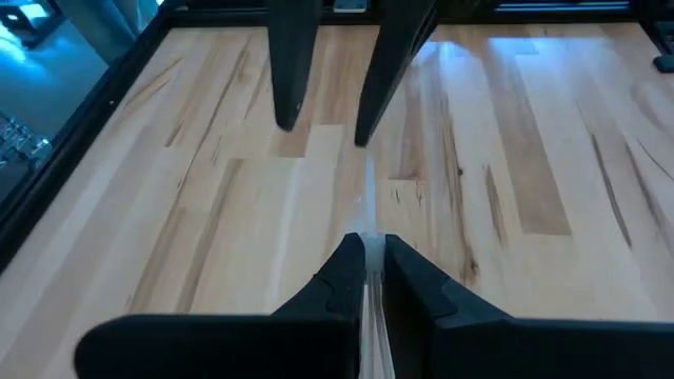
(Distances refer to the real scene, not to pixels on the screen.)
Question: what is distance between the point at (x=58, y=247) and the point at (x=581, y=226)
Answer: About 511 millimeters

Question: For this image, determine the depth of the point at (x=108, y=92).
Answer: About 461 millimeters

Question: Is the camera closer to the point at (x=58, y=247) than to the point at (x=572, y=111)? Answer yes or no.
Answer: Yes

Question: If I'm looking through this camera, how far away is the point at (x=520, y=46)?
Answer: About 481 millimeters

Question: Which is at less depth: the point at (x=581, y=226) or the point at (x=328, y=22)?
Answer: The point at (x=581, y=226)

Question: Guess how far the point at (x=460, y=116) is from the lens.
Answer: About 409 millimeters

